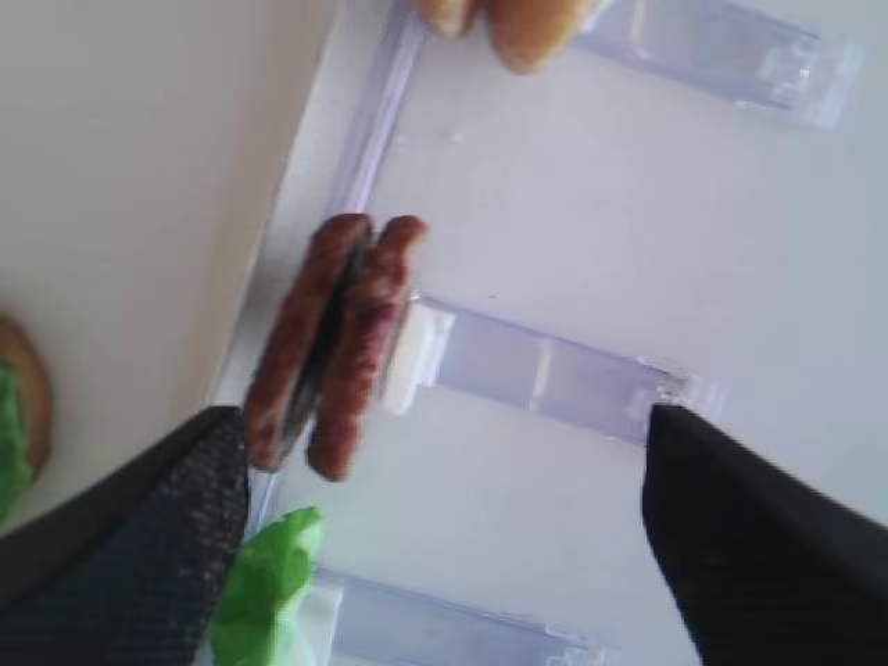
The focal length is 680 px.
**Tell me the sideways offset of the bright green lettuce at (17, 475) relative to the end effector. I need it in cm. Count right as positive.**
-16.6

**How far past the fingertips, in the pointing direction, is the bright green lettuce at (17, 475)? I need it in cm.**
12.0

